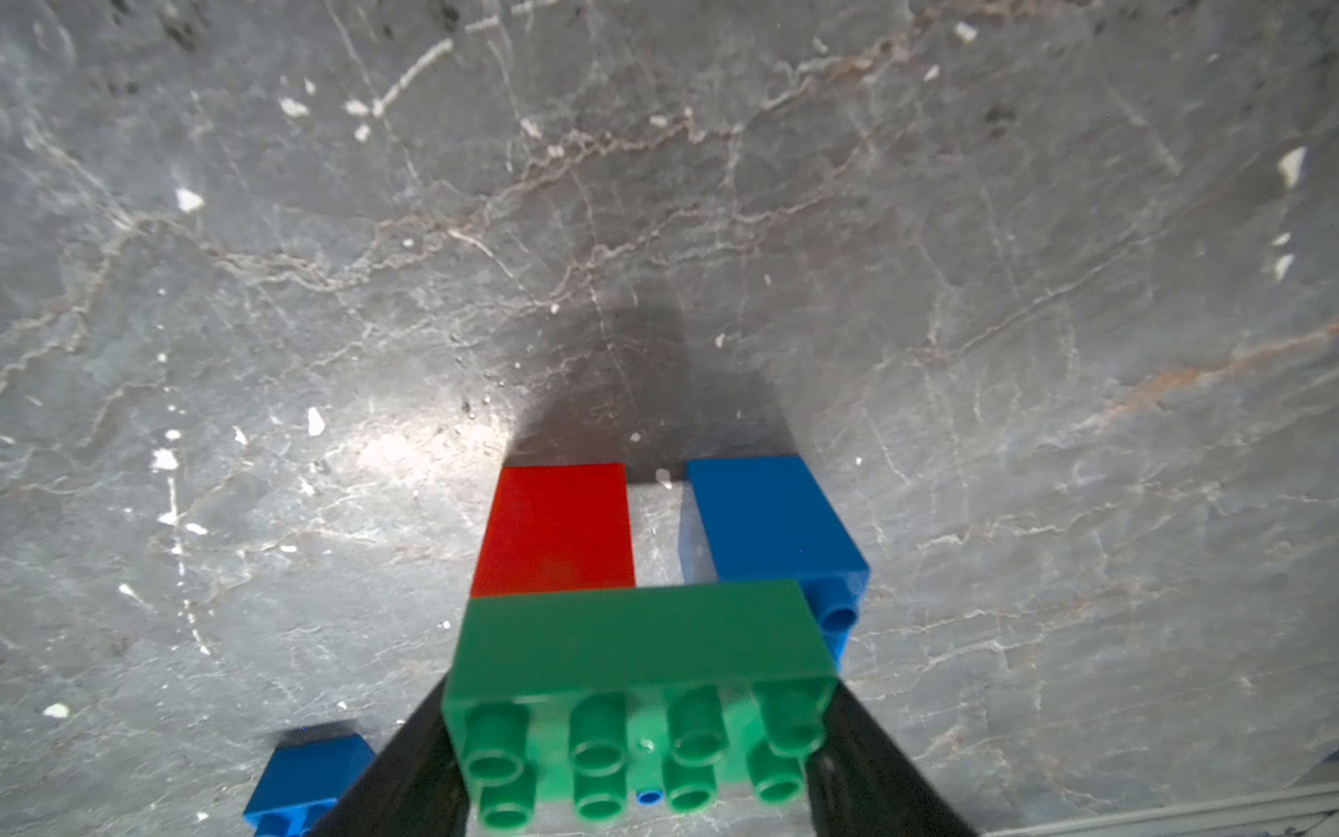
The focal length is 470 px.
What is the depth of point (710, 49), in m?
0.080
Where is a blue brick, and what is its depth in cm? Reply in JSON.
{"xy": [776, 521], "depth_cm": 10.7}
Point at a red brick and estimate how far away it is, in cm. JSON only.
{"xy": [554, 529], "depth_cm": 10.4}
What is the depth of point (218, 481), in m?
0.111
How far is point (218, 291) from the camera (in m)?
0.091
